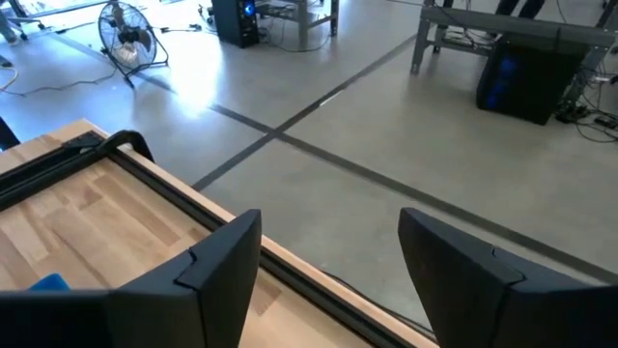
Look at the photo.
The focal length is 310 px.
Say which is more distant from the camera: pixel (63, 96) or pixel (514, 262). Tell me briefly.
Pixel (63, 96) is deeper.
Who's farther from the camera here, pixel (237, 36) or pixel (126, 84)? Tell me briefly.
Pixel (237, 36) is more distant.
From the camera's viewpoint, is pixel (508, 79) closer in than pixel (187, 88)? Reply YES or NO.
YES
Could you estimate how far pixel (286, 45) is from the camera, in feet? Tell me briefly.
Around 10.5ft.
Now find how far pixel (126, 84) is from pixel (63, 96). In feet, please. Tell me briefly.
It's about 1.5ft.
